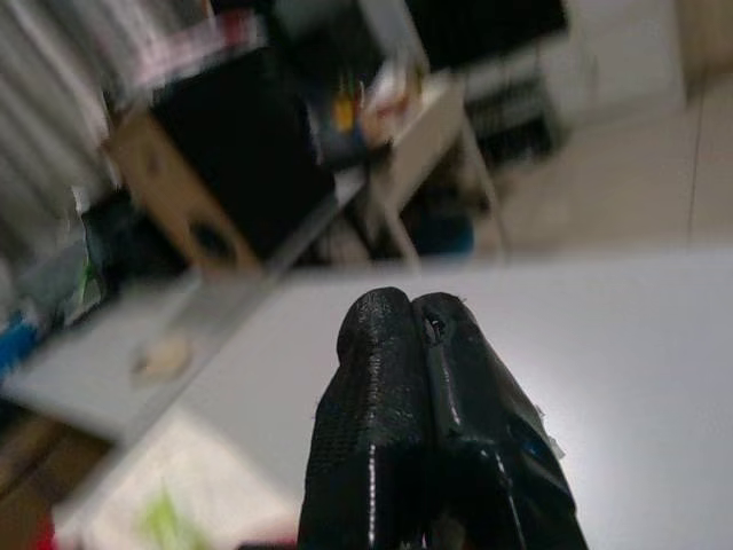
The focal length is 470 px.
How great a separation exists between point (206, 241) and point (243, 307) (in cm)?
18.4

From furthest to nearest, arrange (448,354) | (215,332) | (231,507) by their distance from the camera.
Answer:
1. (215,332)
2. (231,507)
3. (448,354)

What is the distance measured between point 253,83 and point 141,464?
62.8 centimetres

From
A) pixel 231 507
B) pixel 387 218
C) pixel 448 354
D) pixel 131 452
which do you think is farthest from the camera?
pixel 387 218

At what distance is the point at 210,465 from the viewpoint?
46.1 cm

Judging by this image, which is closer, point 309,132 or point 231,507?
point 231,507

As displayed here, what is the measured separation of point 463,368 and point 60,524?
0.57 meters

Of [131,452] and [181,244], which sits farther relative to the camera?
[181,244]

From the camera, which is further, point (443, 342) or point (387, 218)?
point (387, 218)

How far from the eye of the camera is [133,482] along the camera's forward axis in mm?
498

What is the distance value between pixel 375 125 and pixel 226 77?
1.073ft

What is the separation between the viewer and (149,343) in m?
0.78

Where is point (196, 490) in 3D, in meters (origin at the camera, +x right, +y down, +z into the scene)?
(-0.161, 0.200, 0.437)

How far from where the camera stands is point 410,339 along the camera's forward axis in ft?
0.25

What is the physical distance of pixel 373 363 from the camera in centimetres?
6.9

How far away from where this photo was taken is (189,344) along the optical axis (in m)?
0.72

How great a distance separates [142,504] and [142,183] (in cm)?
57.2

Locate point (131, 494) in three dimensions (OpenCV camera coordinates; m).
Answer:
(-0.247, 0.226, 0.484)

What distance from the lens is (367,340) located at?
7.4 cm

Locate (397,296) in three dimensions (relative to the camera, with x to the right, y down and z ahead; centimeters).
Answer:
(0.6, 0.4, 8.9)

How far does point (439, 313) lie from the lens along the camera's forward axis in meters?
0.08

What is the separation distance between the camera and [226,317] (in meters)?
0.74

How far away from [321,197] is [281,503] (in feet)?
2.04
